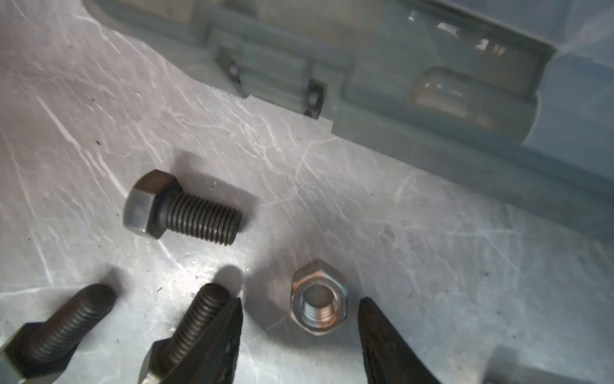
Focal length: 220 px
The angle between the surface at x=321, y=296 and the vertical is 86 degrees.
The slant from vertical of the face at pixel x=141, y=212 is 84 degrees.
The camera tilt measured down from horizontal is 86 degrees.
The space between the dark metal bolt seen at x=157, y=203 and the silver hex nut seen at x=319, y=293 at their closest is 2.9 cm.
